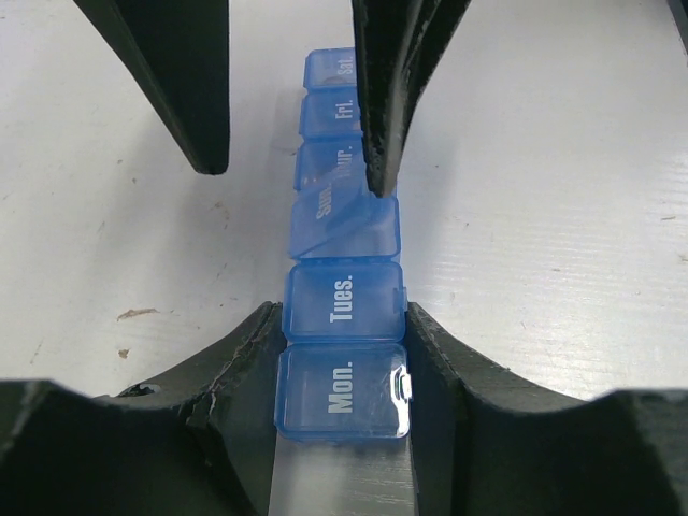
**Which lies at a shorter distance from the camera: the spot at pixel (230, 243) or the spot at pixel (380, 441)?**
the spot at pixel (380, 441)

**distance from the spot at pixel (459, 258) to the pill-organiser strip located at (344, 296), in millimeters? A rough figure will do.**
approx. 55 millimeters

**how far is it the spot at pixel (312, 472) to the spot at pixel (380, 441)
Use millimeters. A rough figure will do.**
approx. 32 millimeters

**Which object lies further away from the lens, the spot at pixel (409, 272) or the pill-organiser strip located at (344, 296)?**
the spot at pixel (409, 272)

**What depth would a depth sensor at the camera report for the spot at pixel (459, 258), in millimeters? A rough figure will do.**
approx. 165 millimeters

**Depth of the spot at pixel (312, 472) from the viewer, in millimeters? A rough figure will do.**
approx. 134 millimeters

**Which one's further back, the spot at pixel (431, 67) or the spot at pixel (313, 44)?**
the spot at pixel (313, 44)

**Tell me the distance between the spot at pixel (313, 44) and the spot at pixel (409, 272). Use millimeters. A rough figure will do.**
approx. 152 millimeters

